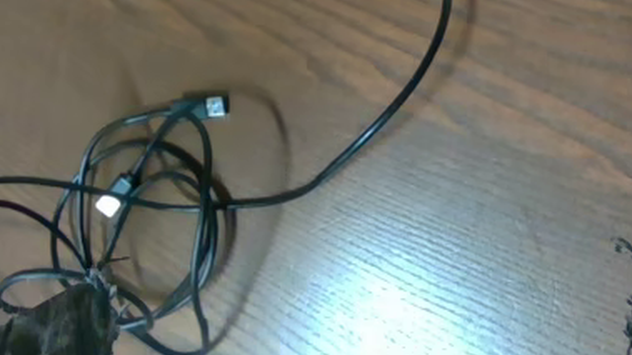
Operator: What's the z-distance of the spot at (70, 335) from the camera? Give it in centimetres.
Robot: 9 centimetres
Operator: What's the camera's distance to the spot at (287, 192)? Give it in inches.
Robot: 13 inches
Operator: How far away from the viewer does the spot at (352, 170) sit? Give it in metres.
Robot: 0.32 metres
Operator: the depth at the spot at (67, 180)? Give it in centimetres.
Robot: 43 centimetres
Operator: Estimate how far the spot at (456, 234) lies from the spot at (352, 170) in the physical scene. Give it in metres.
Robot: 0.07 metres
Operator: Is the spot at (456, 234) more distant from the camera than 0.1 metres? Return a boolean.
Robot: true
